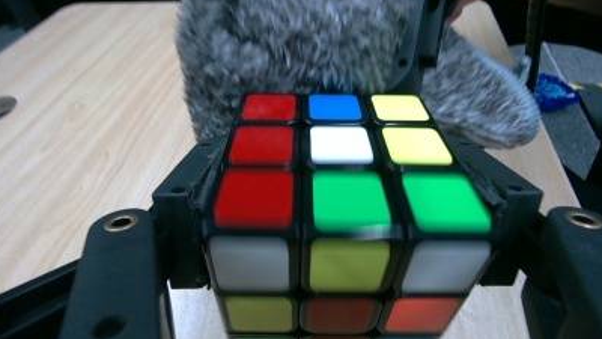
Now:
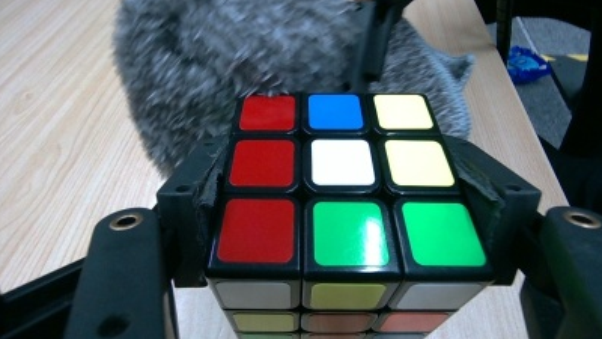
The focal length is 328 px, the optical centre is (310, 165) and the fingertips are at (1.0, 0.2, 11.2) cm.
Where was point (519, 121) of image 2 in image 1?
[544, 150]
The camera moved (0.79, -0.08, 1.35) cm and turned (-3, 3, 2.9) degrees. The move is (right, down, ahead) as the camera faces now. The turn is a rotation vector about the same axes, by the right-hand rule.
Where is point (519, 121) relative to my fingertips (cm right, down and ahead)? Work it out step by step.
In image 1: (544, 150)
Lens distortion: small
With the camera's turn undone = (544, 150) rotated by (3, -3, -2.9) degrees = (519, 122)
Shift in y = 122 - 121 = 1 px, too small to triangulate
Depth by eye: about 23.8 cm
Right of the camera: about 15.4 cm
Down from the camera: about -3.3 cm
From the fingertips = (right, down, depth) - fingertips = (15.4, -3.3, 23.8) - (1.0, 0.2, 11.2) = (14.4, -3.5, 12.6) cm
Between the fingers? no
